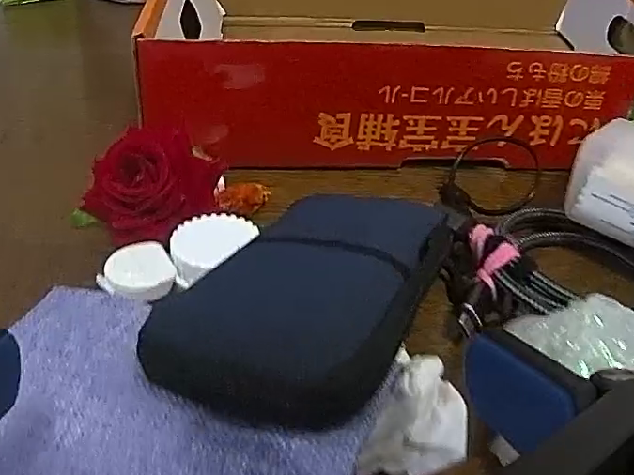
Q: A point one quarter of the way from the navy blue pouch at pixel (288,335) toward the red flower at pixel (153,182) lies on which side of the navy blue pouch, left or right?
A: Left
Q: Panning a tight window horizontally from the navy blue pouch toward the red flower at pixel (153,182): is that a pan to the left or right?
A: Left
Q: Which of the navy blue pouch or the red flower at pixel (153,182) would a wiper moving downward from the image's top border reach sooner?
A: The red flower
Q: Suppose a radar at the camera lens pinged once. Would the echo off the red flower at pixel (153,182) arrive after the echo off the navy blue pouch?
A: Yes
